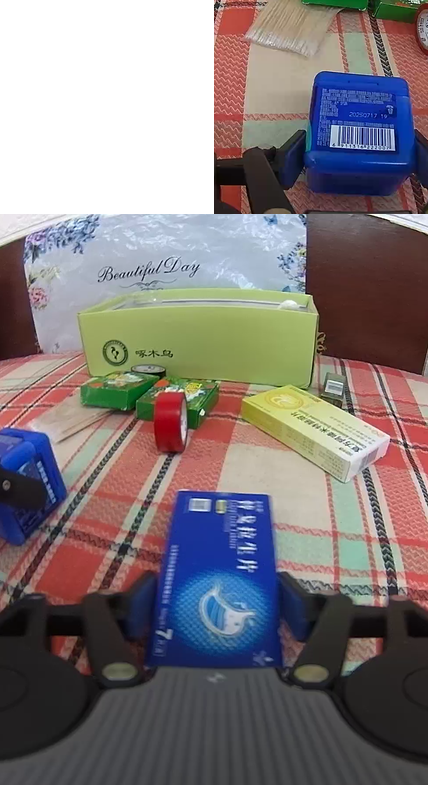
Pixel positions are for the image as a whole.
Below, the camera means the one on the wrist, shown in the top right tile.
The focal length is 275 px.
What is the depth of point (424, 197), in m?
0.161
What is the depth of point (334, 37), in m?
0.238
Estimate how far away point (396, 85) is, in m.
0.143
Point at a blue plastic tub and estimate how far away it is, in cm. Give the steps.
Position in the image: (358, 132)
Opposite edges: (307, 130), (414, 138)
Size in the image = sqrt((414 - 307)**2 + (138 - 130)**2) = 107 px
True size ~ 5.0 cm
Depth = focal length * true size / size in the image = 275 * 5.0 / 107 = 12.9 cm
